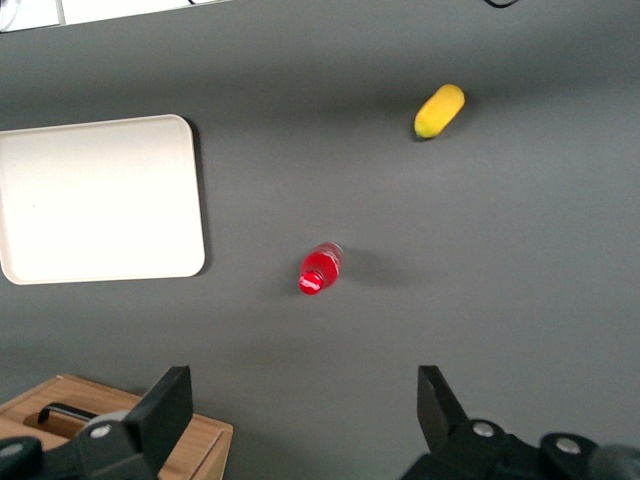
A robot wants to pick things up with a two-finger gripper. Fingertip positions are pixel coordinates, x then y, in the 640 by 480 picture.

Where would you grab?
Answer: [[298, 265], [333, 286]]

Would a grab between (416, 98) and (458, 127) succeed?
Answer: Yes

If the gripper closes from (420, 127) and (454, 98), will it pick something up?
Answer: No

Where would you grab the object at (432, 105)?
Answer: [[420, 99], [452, 127]]

